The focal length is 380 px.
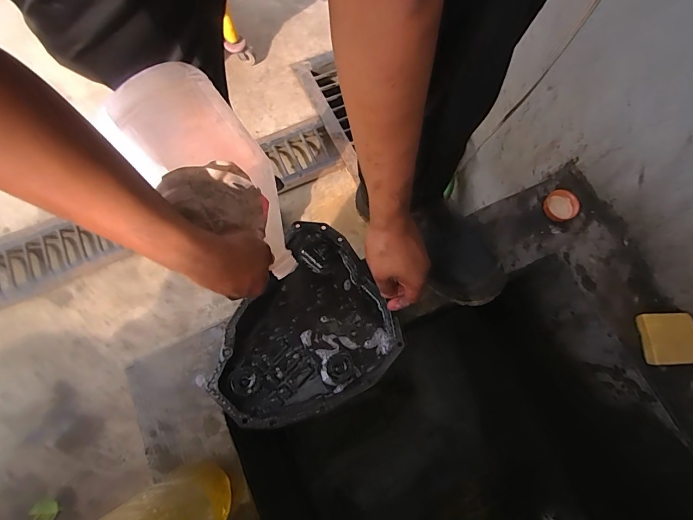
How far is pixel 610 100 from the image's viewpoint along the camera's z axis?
57.2cm

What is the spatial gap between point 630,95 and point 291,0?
4.801 ft

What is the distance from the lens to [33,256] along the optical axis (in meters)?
1.19

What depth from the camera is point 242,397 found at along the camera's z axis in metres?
0.53

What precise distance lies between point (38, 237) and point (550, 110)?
4.733ft

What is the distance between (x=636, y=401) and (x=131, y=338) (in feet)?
3.86

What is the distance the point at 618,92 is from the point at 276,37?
4.193ft

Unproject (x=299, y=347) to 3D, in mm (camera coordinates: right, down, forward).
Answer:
(-72, 135, 588)

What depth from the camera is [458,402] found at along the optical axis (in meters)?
1.08

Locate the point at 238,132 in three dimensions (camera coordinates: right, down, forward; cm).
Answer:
(-13.0, -15.2, 45.8)

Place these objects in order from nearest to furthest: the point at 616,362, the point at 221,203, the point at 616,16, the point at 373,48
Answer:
1. the point at 373,48
2. the point at 221,203
3. the point at 616,16
4. the point at 616,362

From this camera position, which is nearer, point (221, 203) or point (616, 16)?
point (221, 203)

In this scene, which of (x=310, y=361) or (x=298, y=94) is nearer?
(x=310, y=361)

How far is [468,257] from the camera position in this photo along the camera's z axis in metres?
0.57

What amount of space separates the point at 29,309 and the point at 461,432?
1.29 metres

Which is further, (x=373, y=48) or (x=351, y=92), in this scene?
(x=351, y=92)

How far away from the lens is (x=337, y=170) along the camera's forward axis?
125.0 centimetres

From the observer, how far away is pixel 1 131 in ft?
0.86

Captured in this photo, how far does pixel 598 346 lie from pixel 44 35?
91.1cm

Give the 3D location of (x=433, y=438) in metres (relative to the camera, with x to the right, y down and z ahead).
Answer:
(0.237, 0.487, 1.041)

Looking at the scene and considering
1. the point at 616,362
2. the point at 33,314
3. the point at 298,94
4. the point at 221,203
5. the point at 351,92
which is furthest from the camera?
the point at 298,94

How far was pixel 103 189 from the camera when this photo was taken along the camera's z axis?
0.31m

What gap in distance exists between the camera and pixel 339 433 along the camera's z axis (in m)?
1.04
